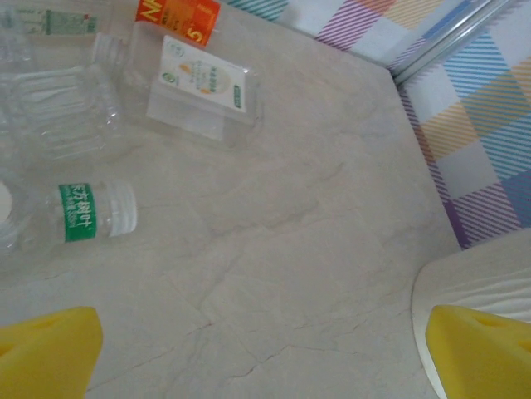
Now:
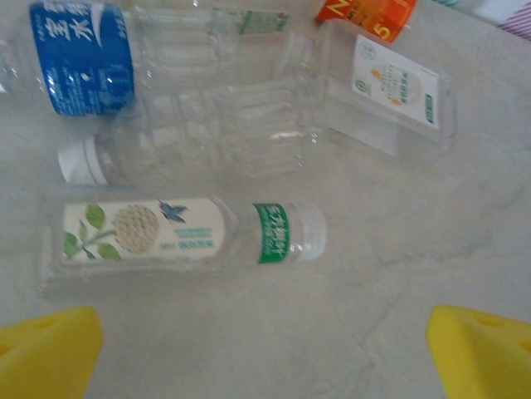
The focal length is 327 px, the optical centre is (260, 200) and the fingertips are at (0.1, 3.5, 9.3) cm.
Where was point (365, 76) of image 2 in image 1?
[173, 69]
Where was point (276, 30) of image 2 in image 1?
[88, 31]
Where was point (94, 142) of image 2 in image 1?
out of view
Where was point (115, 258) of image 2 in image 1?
out of view
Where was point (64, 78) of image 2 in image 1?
out of view
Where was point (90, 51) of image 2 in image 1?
out of view
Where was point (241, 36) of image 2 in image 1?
[50, 36]
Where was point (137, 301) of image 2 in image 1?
out of view
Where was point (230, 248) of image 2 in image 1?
[20, 225]
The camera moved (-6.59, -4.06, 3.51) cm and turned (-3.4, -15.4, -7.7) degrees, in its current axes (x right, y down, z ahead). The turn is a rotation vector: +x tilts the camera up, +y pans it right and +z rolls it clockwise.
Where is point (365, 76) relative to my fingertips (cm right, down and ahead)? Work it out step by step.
In image 1: (173, 69)
Lens distortion: small
With the camera's turn undone = (173, 69) rotated by (3.4, 15.4, 7.7) degrees = (281, 45)
Disparity in x = 281 - 365 = -84 px
Pixels from centre = 281 - 260 = 21 px
Depth = (focal length · move right - pixels from centre · move ahead) / disparity = (327 · (-6.59) - 21 · 3.51) / (-84) = (-2154.93 - 73.71) / (-84) = -2228.64 / (-84) = 26.5 cm
Right of the camera = (x - centre x) · depth / focal length = (365 - 260) · 26.5 / 327 = 8.5 cm
Down from the camera = (y - centre y) · depth / focal length = (76 - 200) · 26.5 / 327 = -10.0 cm
Offset = (right, down, depth) - fingertips = (8.5, -10.0, 26.5) - (0.1, 3.5, 9.3) = (8.4, -13.5, 17.2) cm
Between the fingers? no
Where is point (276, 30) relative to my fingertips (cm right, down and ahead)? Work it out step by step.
In image 1: (88, 31)
Lens distortion: small
With the camera's turn undone = (88, 31) rotated by (3.4, 15.4, 7.7) degrees = (208, 7)
Disparity in x = 208 - 276 = -68 px
Pixels from centre = 208 - 260 = -52 px
Depth = (focal length · move right - pixels from centre · move ahead) / disparity = (327 · (-6.59) - (-52) · 3.51) / (-68) = (-2154.93 - (-182.52)) / (-68) = -1972.41 / (-68) = 29.0 cm
Right of the camera = (x - centre x) · depth / focal length = (276 - 260) · 29.0 / 327 = 1.4 cm
Down from the camera = (y - centre y) · depth / focal length = (30 - 200) · 29.0 / 327 = -15.1 cm
Offset = (right, down, depth) - fingertips = (1.4, -15.1, 29.0) - (0.1, 3.5, 9.3) = (1.3, -18.6, 19.7) cm
Between the fingers? no
